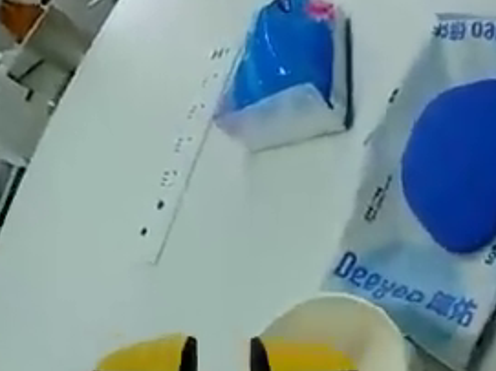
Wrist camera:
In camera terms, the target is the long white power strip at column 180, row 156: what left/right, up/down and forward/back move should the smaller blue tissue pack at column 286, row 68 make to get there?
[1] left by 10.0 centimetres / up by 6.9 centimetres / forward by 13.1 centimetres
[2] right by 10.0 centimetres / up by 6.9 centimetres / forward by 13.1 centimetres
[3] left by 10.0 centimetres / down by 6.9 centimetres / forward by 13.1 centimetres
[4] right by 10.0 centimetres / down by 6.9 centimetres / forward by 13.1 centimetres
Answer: 3
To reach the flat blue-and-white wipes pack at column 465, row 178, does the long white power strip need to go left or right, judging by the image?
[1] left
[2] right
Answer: 2
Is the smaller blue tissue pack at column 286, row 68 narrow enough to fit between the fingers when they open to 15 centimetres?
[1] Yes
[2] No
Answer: 1
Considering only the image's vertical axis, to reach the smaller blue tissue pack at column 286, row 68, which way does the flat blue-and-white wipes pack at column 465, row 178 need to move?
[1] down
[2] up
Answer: 2
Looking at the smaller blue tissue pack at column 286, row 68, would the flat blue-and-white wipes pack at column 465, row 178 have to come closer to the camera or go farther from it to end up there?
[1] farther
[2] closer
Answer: 1
